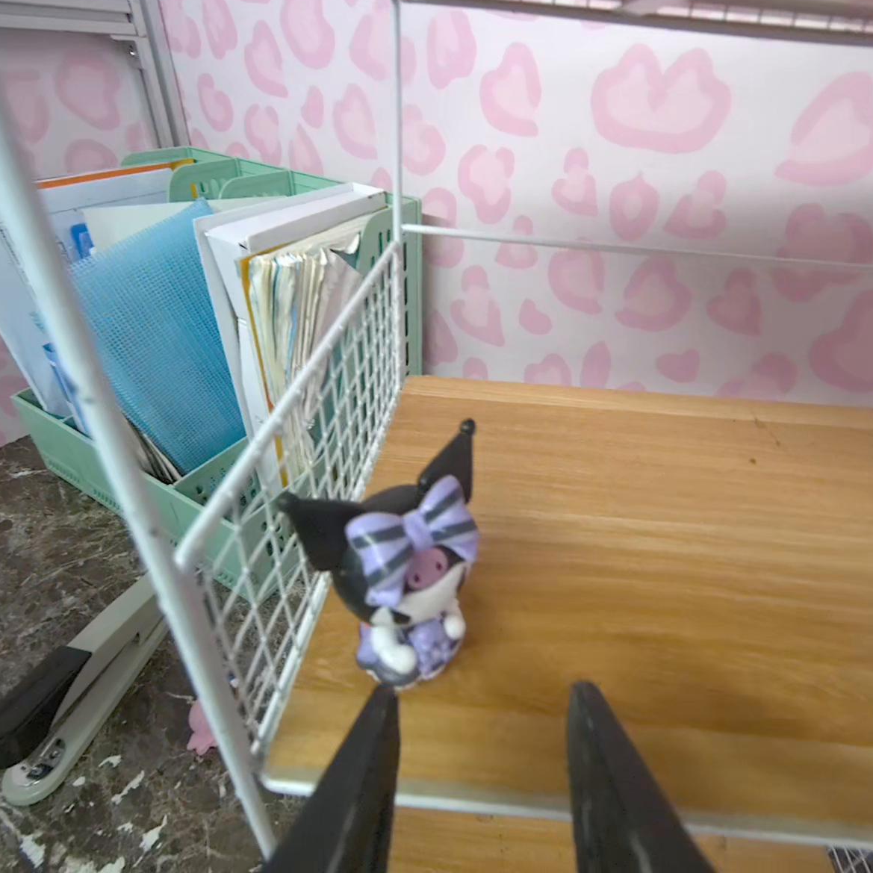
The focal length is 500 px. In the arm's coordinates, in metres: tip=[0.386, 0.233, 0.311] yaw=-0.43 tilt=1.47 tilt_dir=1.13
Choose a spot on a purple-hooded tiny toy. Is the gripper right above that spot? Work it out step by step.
Purple-hooded tiny toy: at (393, 544)
Going straight down, the gripper lands at: (469, 826)
Gap right in the picture ≈ -0.021 m
Gap up in the picture ≈ 0.029 m
Picture right, in the arm's axes = (cos(yaw), sin(yaw)) = (cos(-0.43), sin(-0.43)) = (0.909, -0.417)
Picture up, in the arm's axes = (-sin(yaw), cos(yaw)) = (0.417, 0.909)
Move = gap right × picture right + gap up × picture up = -0.021 × (0.909, -0.417) + 0.029 × (0.417, 0.909) = (-0.007, 0.035) m
Goal = tip + move = (0.386, 0.233) + (-0.007, 0.035) = (0.379, 0.268) m
Distance to move = √((-0.007)² + 0.035²) = 0.036 m
Lined up (within 0.02 m)? 0.036 ≥ 0.02, so no
